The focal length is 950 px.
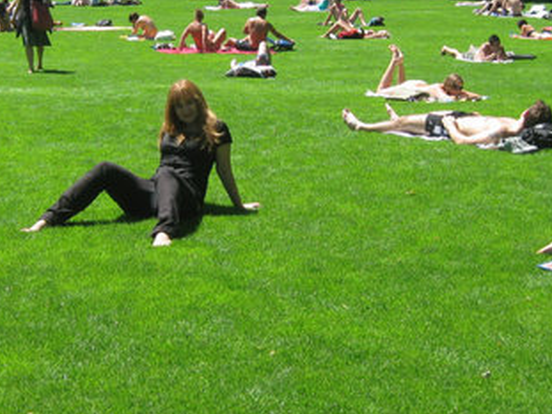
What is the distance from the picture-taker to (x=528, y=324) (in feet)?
19.7

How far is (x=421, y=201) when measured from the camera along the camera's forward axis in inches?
349

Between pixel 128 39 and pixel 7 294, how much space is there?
740 inches

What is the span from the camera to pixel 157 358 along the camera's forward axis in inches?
213

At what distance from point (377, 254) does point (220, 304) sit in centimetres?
158

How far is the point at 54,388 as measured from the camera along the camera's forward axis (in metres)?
5.03

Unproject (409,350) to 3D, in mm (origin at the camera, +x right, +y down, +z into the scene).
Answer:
(750, 809, 5566)

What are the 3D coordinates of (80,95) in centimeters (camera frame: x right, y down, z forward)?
(-318, -182, 1524)

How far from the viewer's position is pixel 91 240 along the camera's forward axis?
7.49m

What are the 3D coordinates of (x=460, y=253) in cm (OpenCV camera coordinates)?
(139, 34, 735)

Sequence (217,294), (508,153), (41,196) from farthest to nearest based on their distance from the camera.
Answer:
1. (508,153)
2. (41,196)
3. (217,294)

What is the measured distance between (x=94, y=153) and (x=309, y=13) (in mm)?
25615

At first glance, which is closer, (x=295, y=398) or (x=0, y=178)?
(x=295, y=398)

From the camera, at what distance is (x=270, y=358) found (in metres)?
5.45

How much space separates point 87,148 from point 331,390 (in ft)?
21.8

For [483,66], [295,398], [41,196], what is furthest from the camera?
[483,66]

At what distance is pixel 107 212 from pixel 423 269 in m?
2.95

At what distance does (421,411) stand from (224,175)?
3729 millimetres

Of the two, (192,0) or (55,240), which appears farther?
(192,0)

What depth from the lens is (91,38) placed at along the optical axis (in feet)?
82.8

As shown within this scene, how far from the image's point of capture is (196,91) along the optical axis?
7.92 metres

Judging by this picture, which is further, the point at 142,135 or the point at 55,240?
the point at 142,135

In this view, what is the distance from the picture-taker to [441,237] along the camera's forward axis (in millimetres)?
7740
